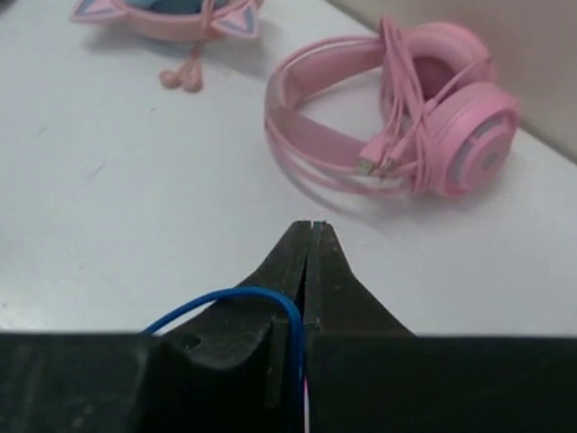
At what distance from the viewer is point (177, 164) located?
0.499 metres

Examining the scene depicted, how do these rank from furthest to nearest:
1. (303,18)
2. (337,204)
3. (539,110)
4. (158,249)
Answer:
(303,18) → (539,110) → (337,204) → (158,249)

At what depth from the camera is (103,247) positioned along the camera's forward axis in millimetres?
457

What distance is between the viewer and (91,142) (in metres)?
0.501

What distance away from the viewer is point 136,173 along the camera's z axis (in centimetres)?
49.1

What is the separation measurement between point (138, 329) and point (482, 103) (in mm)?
312

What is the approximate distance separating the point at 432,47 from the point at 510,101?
0.081m

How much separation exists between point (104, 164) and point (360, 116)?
236 mm

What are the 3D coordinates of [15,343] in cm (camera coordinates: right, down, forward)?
(-1.6, 0.7, 3.6)

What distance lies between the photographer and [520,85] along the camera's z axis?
528 mm

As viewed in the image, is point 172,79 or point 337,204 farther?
point 172,79

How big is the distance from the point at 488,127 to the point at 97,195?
31.9cm

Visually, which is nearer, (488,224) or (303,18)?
(488,224)

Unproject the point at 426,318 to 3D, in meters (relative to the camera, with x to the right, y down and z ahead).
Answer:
(0.110, 0.080, 0.457)

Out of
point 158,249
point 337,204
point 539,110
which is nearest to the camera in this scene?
point 158,249

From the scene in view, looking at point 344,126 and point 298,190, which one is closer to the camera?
point 298,190

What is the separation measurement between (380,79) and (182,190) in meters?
0.231

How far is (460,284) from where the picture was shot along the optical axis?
0.473 meters

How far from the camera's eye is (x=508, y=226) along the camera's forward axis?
19.90 inches

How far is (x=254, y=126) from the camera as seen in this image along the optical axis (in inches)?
20.77

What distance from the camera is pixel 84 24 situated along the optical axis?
56.3cm

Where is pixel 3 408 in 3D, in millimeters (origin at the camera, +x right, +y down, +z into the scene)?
(-16, 11, 34)

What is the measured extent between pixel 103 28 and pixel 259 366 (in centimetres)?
56.8
